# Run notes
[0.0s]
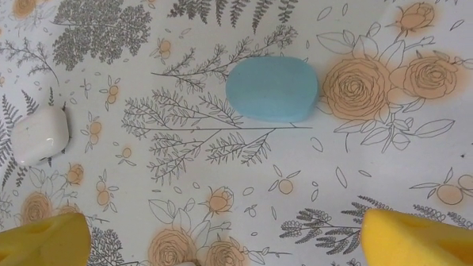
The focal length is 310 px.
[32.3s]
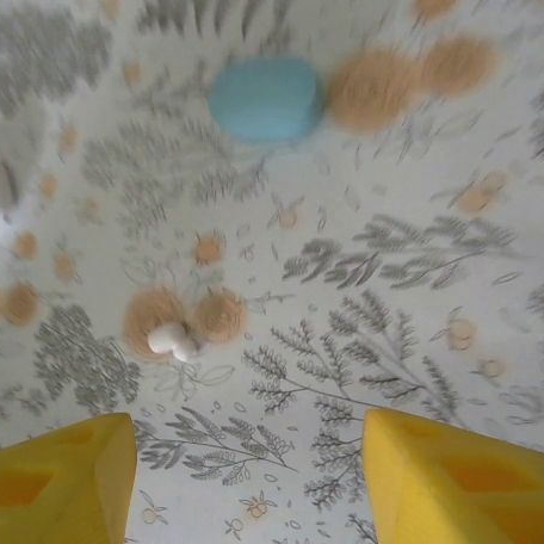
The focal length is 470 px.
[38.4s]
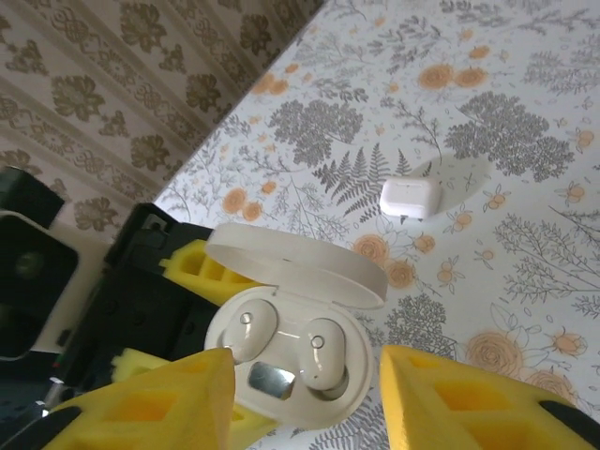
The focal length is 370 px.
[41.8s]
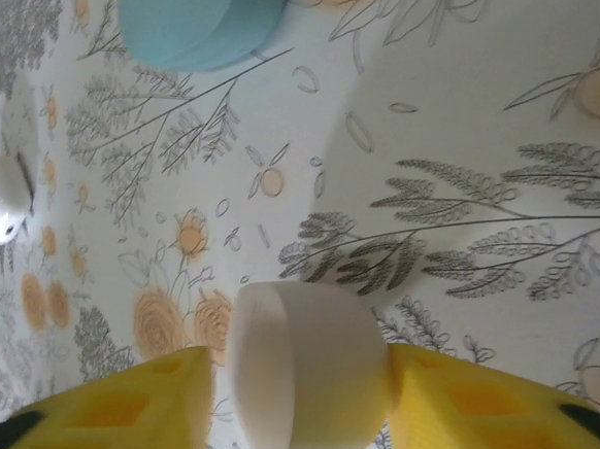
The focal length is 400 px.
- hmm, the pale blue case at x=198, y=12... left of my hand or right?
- left
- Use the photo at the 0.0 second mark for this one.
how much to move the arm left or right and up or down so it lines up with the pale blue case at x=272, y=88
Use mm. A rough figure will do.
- right by 31 millimetres, up by 3 millimetres
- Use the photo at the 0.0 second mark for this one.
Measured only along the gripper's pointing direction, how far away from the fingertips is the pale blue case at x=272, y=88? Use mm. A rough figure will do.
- 109 millimetres
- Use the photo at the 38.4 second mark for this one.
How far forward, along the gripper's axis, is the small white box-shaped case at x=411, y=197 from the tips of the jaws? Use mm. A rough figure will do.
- 276 millimetres
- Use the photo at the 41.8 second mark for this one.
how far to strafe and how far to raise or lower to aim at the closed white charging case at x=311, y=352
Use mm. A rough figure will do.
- right by 3 millimetres, up by 9 millimetres
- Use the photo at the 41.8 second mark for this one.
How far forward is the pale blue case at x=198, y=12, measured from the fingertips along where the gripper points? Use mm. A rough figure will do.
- 54 millimetres
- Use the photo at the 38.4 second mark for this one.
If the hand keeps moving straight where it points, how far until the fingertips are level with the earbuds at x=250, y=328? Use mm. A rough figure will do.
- 26 millimetres
